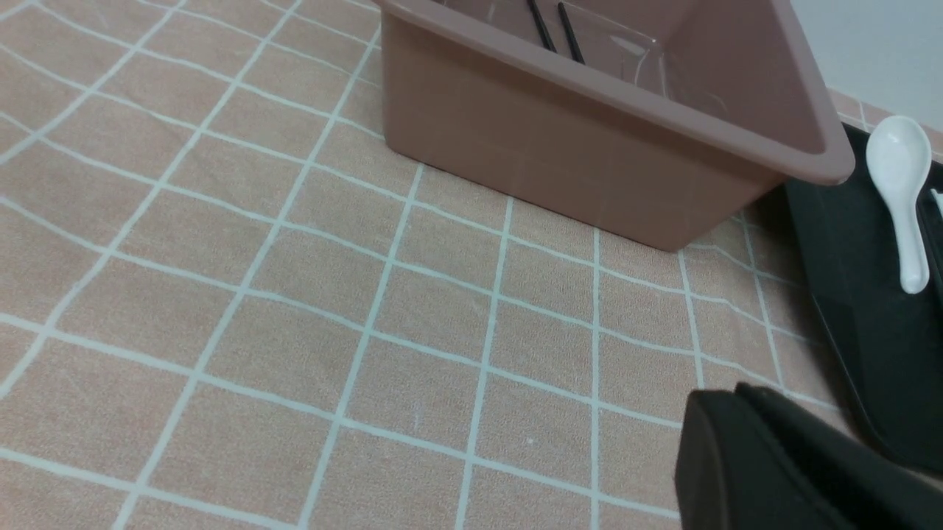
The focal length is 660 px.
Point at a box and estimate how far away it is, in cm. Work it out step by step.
Position in the image: (561, 148)
Edges: (383, 125), (841, 125)
Size in the image = 841 − 383 = 458 px
Real size ≈ 20.9 cm
Distance from the camera = focal length × real size ÷ size in the image = 660 × 20.9 ÷ 458 = 30.1 cm
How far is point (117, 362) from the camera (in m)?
0.210
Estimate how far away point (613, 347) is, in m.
0.286
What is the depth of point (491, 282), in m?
0.287
